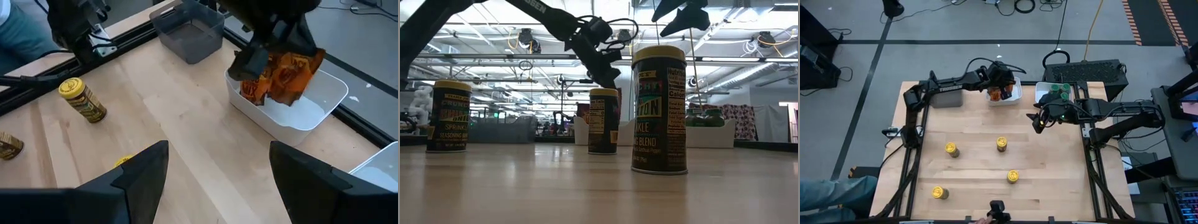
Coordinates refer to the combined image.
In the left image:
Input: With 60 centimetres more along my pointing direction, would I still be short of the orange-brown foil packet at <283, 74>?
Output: no
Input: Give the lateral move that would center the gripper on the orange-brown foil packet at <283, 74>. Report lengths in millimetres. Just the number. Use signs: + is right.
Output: 135
